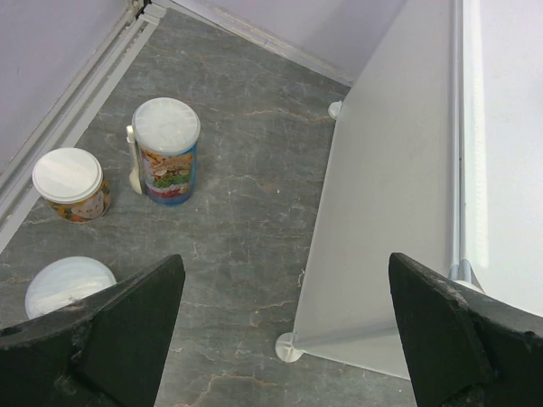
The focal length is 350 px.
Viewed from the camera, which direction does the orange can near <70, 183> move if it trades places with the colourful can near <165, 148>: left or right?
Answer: right
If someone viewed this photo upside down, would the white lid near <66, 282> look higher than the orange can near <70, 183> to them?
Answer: yes
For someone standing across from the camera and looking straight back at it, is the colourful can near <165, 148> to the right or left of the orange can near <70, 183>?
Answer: left
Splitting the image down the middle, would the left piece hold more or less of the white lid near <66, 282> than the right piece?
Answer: more
